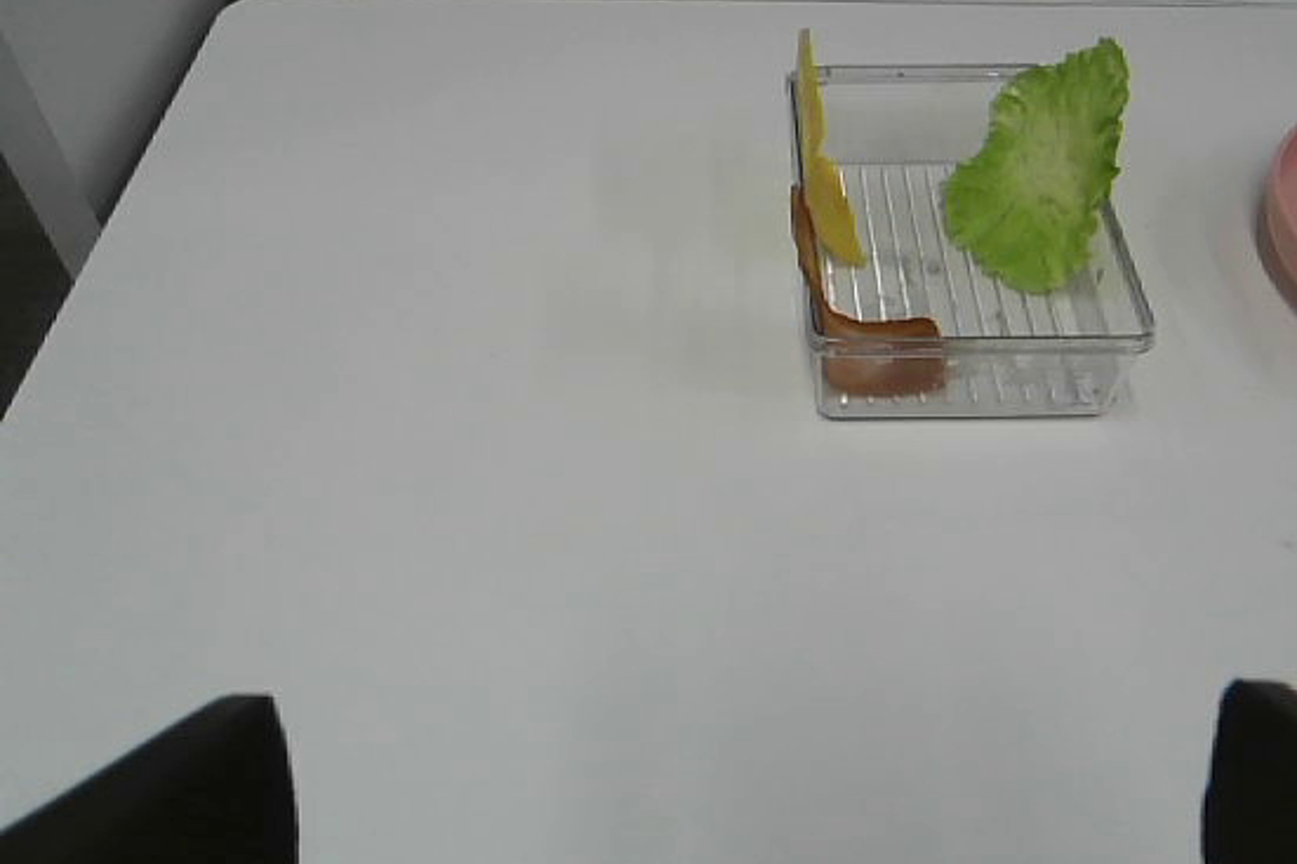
(1) Please tell me the depth of the lettuce near x=1041, y=163 as seen from the camera. Reply in plain English.
Solution: About 20.1 in from the camera.
(2) How big is the lettuce near x=1041, y=163 along its longest side? Reply in plain English.
Solution: Roughly 3.9 in.
